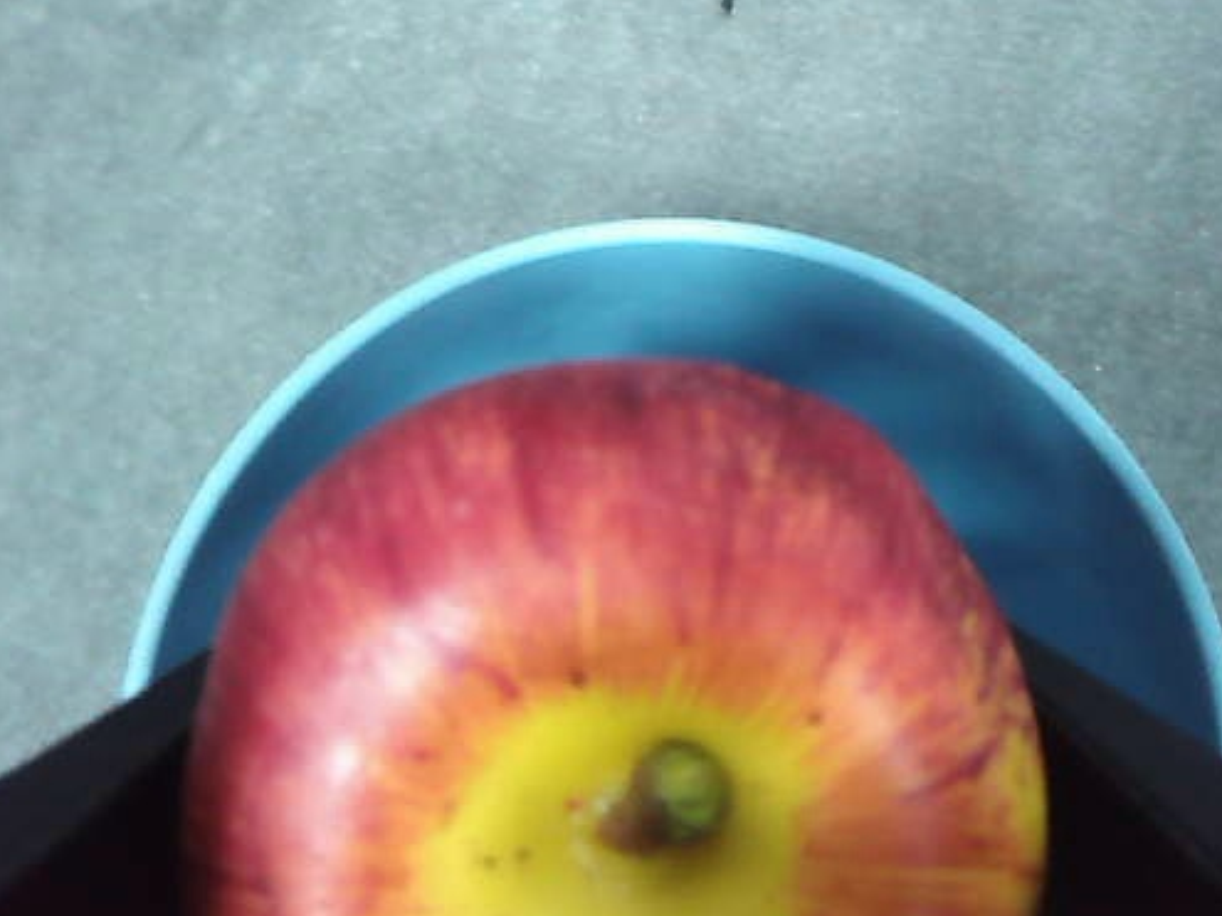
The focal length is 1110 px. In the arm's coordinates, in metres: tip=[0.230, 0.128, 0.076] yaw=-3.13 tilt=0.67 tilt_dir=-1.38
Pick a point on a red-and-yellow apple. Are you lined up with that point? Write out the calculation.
Red-and-yellow apple: pixel (628, 645)
Where the gripper would land if it went straight down: (630, 634)
Offset right in the picture: about 0.006 m
Offset up in the picture: about -0.003 m
Picture right, in the arm's axes = (cos(yaw), sin(yaw)) = (cos(-3.13), sin(-3.13)) = (-1.000, -0.012)
Picture up, in the arm's axes = (-sin(yaw), cos(yaw)) = (0.012, -1.000)
Move = offset right * picture right + offset up * picture up = 0.006 * (-1.000, -0.012) + (-0.003) * (0.012, -1.000) = (-0.006, 0.003) m
New position = tip + move = (0.230, 0.128) + (-0.006, 0.003) = (0.224, 0.131) m
Length of the move = sqrt((-0.006)^2 + 0.003^2) = 0.007 m
Lined up (within 0.02 m)? 0.007 < 0.02, so yes
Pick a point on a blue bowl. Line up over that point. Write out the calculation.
Blue bowl: pixel (798, 307)
Where the gripper would land if it went straight down: (630, 634)
Offset right in the picture: about 0.019 m
Offset up in the picture: about 0.041 m
Picture right, in the arm's axes = (cos(yaw), sin(yaw)) = (cos(-3.13), sin(-3.13)) = (-1.000, -0.012)
Picture up, in the arm's axes = (-sin(yaw), cos(yaw)) = (0.012, -1.000)
Move = offset right * picture right + offset up * picture up = 0.019 * (-1.000, -0.012) + 0.041 * (0.012, -1.000) = (-0.019, -0.041) m
New position = tip + move = (0.230, 0.128) + (-0.019, -0.041) = (0.211, 0.087) m
Length of the move = sqrt((-0.019)^2 + (-0.041)^2) = 0.045 m
Lined up before moving (within 0.02 m)? 0.045 >= 0.02, so no
